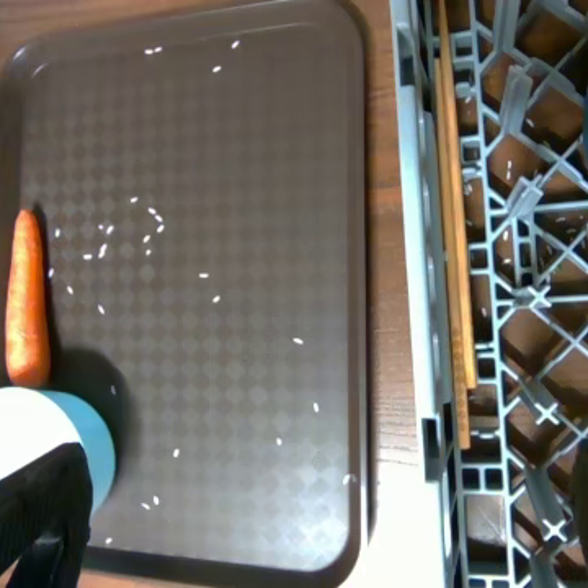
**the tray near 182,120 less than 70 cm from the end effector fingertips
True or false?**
True.

